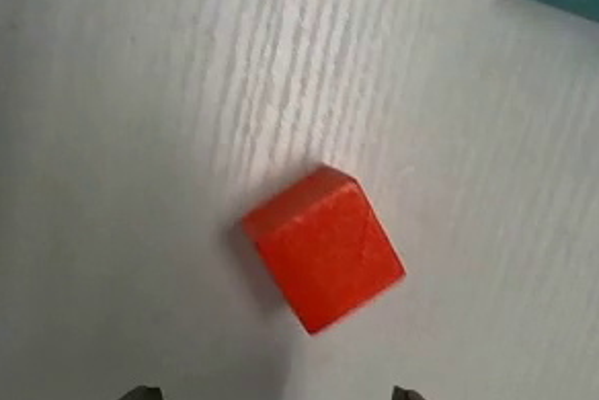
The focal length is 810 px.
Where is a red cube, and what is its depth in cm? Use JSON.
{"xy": [318, 236], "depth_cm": 16.5}
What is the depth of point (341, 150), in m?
0.19
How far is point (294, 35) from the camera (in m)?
0.18
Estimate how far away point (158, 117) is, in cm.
17.5
